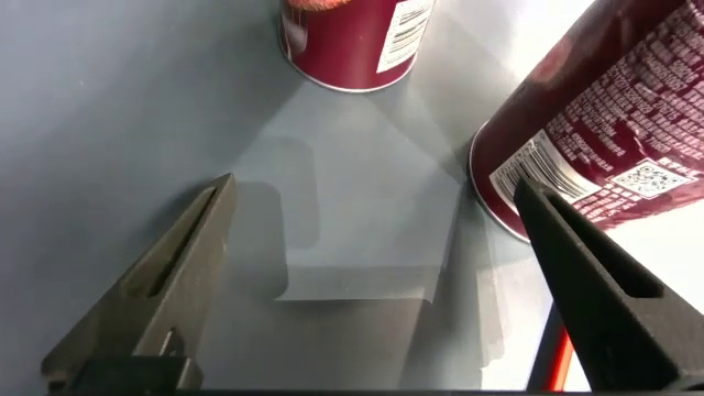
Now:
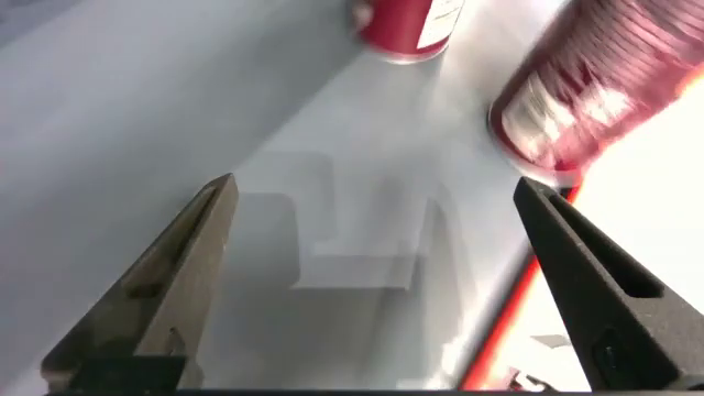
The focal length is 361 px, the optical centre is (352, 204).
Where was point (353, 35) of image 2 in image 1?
[290, 59]
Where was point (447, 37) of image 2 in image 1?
[411, 58]
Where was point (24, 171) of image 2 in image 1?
out of view
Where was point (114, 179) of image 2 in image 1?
out of view
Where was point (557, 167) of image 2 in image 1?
hidden
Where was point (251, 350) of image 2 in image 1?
out of view
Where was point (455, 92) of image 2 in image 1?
[427, 129]
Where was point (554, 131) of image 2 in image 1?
[566, 191]
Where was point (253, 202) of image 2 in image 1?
hidden
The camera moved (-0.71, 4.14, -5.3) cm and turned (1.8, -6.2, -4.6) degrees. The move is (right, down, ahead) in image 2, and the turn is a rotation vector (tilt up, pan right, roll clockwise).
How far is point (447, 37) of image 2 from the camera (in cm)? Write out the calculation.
Match in image 1: (411, 58)
Lens distortion: small
Without the rotation = (411, 58) rotated by (-1.8, 6.2, 4.6) degrees = (462, 74)
Shift in y = 74 - 37 = 37 px
Pixels from centre = 74 - 204 = -130 px
Depth = (focal length · move down - pixels from centre · move ahead) / shift = (361 · 4.14 - (-130) · (-5.3)) / 37 = (1494.54 - 689) / 37 = 805.54 / 37 = 21.8 cm
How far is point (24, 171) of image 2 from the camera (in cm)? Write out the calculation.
Match in image 1: out of view, so can't triangulate
Estimated depth ≈ 18.1 cm
